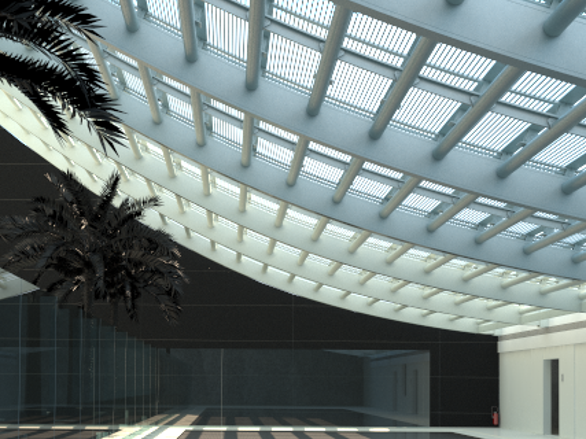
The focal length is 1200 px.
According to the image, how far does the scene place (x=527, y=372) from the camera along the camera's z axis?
38131 millimetres

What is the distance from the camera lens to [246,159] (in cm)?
2275

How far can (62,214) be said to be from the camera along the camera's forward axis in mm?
29116

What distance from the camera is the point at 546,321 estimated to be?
35.6 meters

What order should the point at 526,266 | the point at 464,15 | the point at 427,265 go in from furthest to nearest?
1. the point at 427,265
2. the point at 526,266
3. the point at 464,15

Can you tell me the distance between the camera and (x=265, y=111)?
17460mm

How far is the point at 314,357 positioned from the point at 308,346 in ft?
4.55

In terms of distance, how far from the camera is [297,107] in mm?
17490

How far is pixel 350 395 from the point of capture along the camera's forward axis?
40323 millimetres

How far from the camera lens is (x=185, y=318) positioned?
41.7 meters

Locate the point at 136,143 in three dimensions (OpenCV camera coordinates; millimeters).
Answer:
(-3635, -1740, 27898)

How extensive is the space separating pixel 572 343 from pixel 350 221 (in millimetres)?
12089

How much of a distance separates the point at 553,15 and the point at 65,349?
926 centimetres

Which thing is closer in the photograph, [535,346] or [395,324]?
[535,346]

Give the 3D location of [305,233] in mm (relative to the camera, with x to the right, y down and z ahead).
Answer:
(293, 380, 29527)

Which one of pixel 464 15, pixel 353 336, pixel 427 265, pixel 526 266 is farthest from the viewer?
pixel 353 336

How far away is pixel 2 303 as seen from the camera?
1257 cm

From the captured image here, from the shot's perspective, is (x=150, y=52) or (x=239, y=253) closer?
(x=150, y=52)

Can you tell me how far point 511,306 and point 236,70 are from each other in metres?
20.1

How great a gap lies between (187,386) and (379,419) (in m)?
6.61

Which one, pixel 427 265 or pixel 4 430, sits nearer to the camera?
pixel 4 430

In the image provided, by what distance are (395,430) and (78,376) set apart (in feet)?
72.0

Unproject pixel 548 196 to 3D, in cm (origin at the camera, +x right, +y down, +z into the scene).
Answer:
(365, -30, 1751)
